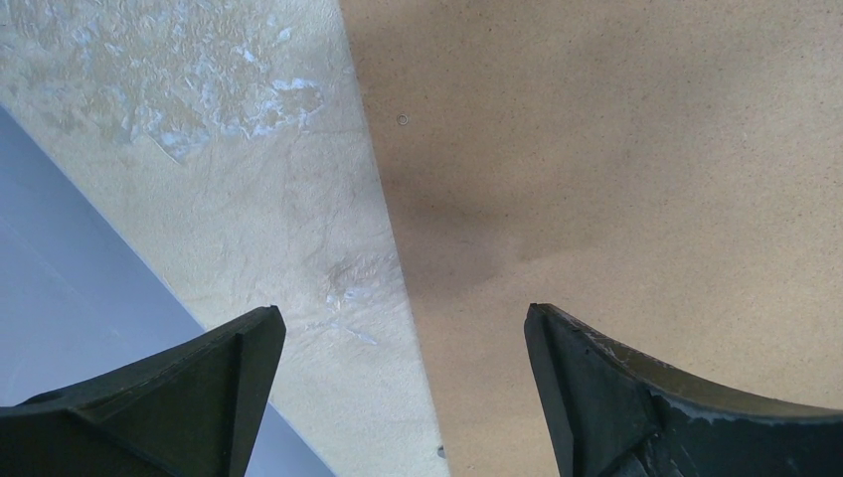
Query: how far ahead of the gripper tips is the thin brown backing board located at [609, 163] along its axis
Result: 40 mm.
Query: What side-to-side motion aligns the claw with the thin brown backing board?
Result: Right by 72 mm.
